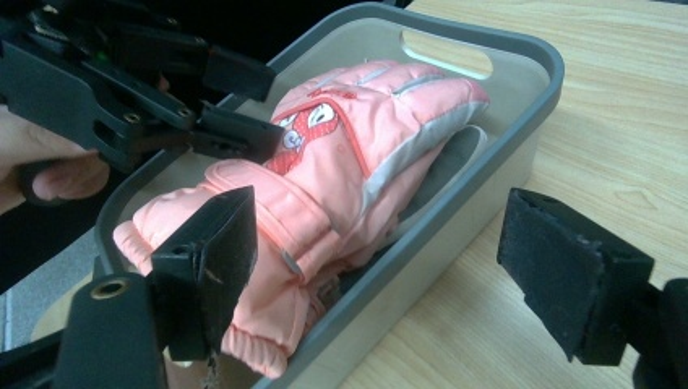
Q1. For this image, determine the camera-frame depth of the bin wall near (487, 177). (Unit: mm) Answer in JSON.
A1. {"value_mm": 170}

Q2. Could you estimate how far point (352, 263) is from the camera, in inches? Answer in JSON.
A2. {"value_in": 7.5}

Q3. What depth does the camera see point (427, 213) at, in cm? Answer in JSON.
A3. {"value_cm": 15.7}

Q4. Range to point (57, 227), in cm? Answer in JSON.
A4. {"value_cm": 107.6}

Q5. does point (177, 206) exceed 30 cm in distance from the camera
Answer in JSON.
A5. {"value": false}

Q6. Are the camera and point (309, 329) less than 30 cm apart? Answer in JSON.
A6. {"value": true}

